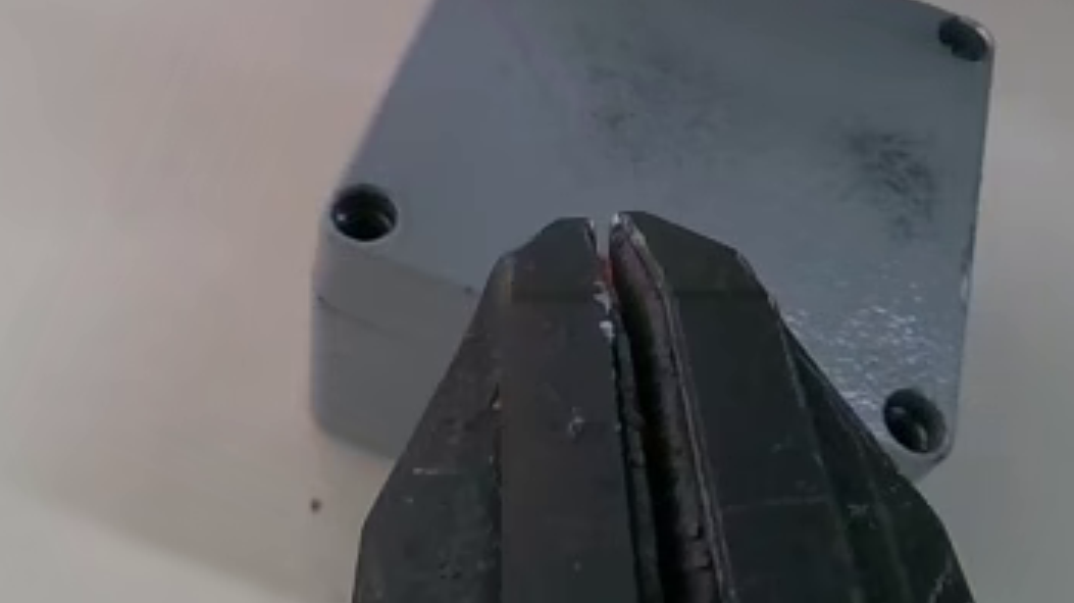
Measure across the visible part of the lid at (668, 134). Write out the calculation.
Physical size ≈ 7.6 cm
Opposite edges: (402, 62), (975, 217)
Apparent size = sqrt((975 - 402)^2 + (217 - 62)^2) = 594 px
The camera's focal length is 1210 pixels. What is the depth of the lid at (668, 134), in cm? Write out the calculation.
Depth = focal length * physical size / apparent size = 1210 * 7.6 / 594 = 15.5 cm
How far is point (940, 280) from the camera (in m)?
0.148
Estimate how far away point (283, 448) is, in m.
0.175
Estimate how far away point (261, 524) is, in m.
0.169
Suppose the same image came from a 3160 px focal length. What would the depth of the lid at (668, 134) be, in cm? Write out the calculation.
Depth = focal length * physical size / apparent size = 3160 * 7.6 / 594 = 40.4 cm
